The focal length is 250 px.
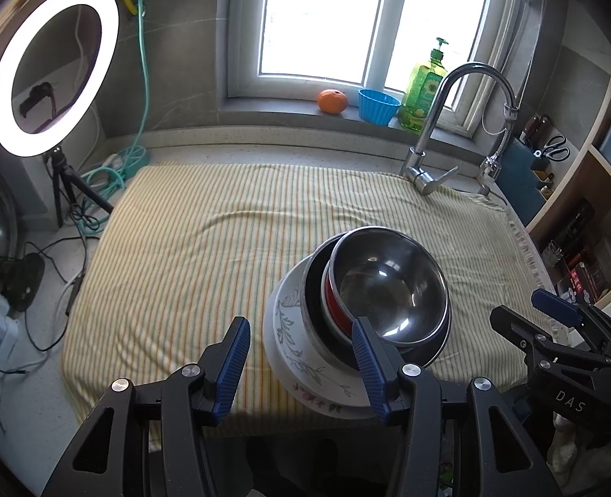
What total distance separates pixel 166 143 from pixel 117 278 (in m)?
0.416

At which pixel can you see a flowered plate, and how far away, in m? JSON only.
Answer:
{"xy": [293, 348], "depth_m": 0.229}

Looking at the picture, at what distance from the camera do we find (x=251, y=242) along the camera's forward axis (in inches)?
13.60

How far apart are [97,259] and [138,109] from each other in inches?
16.33

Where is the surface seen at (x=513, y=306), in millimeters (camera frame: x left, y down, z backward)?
(-384, 103, -335)

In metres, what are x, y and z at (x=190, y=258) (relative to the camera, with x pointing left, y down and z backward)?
(0.158, 0.013, -0.318)

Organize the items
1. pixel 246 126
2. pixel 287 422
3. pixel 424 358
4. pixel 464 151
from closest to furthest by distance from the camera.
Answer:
pixel 424 358 < pixel 287 422 < pixel 246 126 < pixel 464 151

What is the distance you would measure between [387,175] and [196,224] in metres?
0.390

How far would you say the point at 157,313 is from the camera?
0.263 m

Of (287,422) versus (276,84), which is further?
(276,84)

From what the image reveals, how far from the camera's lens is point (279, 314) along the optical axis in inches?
9.27

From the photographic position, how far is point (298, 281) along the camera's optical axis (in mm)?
269

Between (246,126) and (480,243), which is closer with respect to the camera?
(480,243)

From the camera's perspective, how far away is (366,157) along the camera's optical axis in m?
0.597

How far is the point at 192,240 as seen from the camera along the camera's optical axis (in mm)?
333

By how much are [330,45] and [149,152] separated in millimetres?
550

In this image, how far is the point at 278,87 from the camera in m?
0.566

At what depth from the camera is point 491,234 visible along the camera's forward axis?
0.435 meters
